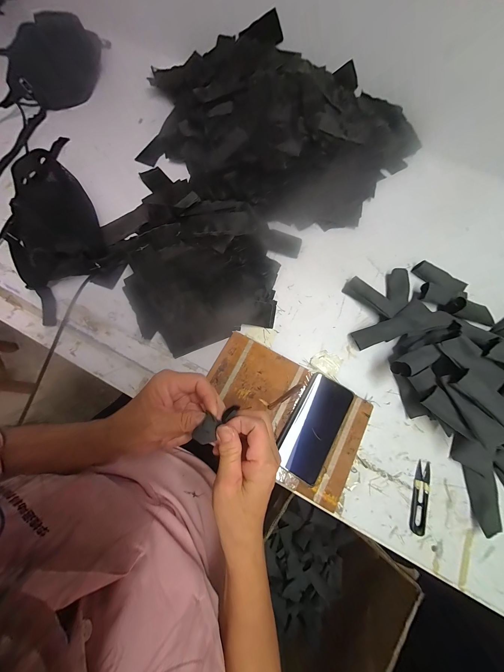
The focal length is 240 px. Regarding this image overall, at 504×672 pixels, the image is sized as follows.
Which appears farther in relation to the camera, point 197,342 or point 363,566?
point 363,566

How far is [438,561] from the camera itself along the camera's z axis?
339 millimetres

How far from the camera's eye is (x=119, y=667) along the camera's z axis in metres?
0.157

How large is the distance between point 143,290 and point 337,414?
0.410m

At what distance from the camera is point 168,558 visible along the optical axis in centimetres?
22.6

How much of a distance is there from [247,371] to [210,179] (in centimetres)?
41.7

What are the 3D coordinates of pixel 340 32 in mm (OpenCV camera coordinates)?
(197, -676, 527)

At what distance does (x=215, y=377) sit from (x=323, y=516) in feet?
2.239

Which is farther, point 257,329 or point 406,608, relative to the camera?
point 406,608

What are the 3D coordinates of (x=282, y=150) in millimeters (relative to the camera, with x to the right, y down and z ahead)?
(64, -387, 495)

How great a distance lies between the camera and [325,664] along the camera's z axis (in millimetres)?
589

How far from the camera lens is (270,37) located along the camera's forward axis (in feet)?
1.896

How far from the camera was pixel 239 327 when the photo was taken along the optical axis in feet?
1.448

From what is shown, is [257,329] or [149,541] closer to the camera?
[149,541]

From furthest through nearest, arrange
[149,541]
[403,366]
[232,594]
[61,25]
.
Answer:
1. [61,25]
2. [403,366]
3. [149,541]
4. [232,594]

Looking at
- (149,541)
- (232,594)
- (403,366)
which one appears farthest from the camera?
(403,366)

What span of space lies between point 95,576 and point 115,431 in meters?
0.103

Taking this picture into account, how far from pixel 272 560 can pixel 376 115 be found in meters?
1.223

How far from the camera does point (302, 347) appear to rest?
0.440m

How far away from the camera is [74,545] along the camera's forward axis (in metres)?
0.200

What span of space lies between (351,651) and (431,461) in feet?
1.885

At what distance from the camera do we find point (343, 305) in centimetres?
46.8

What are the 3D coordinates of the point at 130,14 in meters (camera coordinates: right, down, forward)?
(-0.338, -0.891, 0.657)
